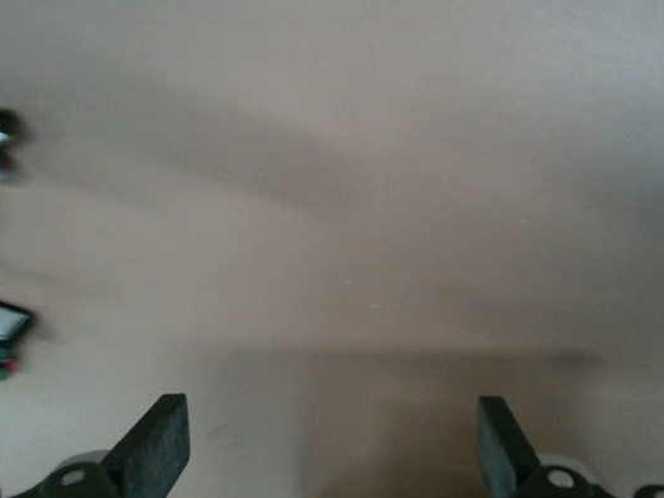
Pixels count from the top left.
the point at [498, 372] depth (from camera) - 345 mm
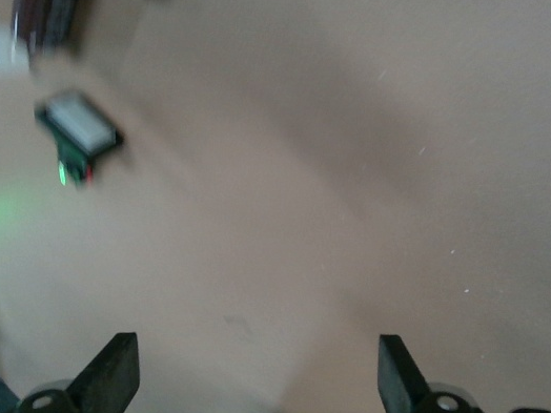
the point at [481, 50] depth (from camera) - 172 mm
